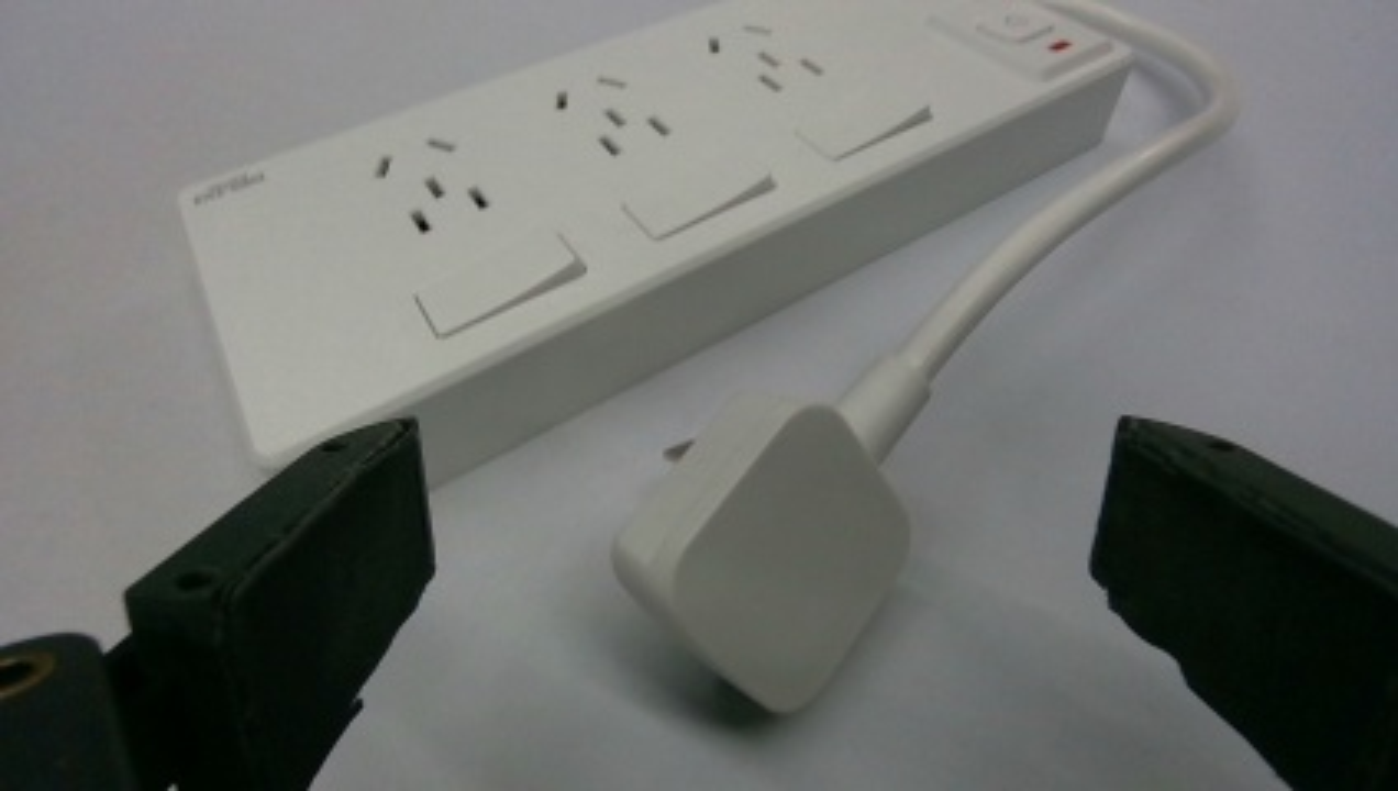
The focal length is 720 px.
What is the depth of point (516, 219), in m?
0.144
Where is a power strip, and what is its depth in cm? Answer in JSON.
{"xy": [483, 255], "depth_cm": 13.7}
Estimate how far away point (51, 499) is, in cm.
13.5
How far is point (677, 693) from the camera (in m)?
0.111
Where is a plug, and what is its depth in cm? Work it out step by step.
Pixel: (759, 552)
Opposite edges: (691, 646), (859, 443)
Size in the image = √((859 - 691)² + (646 - 443)²) = 264 px
True size ≈ 3.5 cm
Distance = focal length · true size / size in the image = 720 · 3.5 / 264 = 9.5 cm
